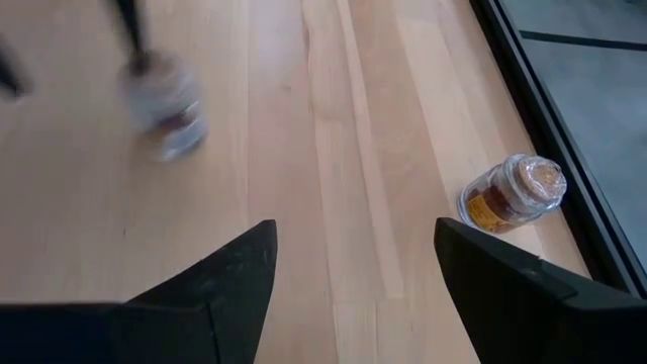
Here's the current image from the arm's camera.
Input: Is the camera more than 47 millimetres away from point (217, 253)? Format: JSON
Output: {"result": true}
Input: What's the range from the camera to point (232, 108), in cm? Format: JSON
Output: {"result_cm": 24.0}
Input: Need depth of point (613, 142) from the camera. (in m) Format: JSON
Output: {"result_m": 1.662}
